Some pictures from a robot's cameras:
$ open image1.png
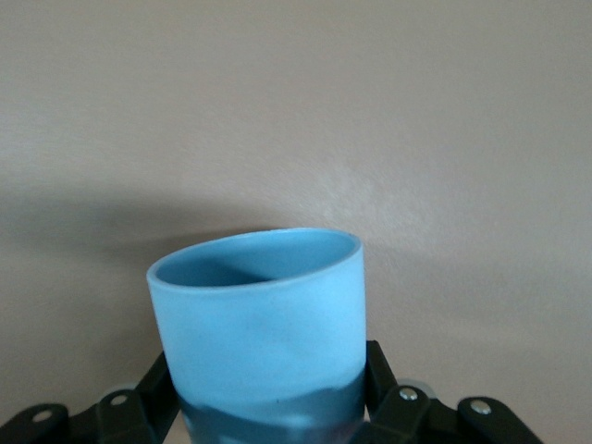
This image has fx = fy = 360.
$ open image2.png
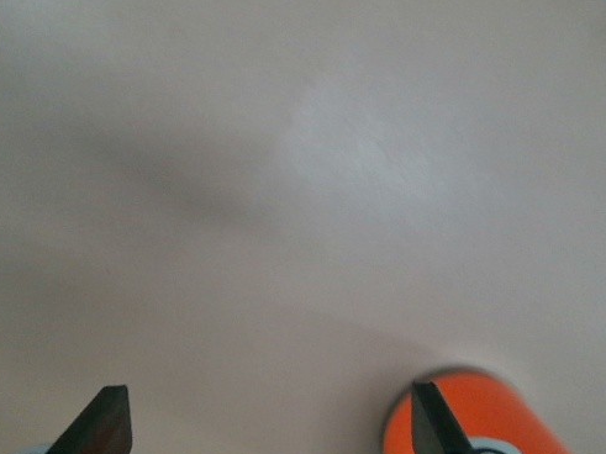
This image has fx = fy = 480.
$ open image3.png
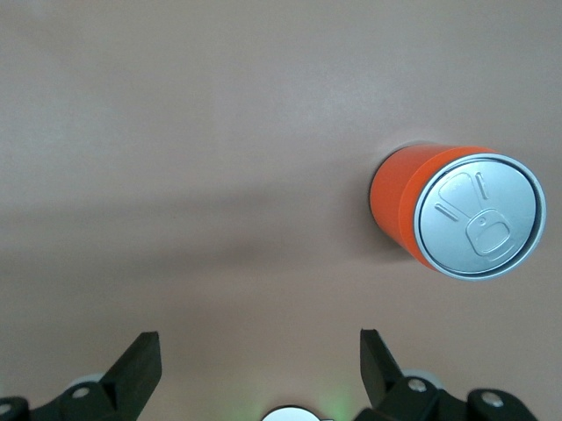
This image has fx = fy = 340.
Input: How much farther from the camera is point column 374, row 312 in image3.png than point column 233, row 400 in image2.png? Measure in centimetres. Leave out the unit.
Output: 11.2
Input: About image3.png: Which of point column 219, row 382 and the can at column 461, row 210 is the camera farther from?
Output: point column 219, row 382
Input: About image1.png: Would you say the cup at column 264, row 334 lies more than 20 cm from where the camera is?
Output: No
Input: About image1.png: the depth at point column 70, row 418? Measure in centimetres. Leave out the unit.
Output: 10.9
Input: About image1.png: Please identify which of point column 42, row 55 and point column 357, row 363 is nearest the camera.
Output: point column 357, row 363
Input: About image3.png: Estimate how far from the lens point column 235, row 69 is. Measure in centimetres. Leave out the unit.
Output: 58.0
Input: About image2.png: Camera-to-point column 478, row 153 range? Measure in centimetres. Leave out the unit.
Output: 51.6
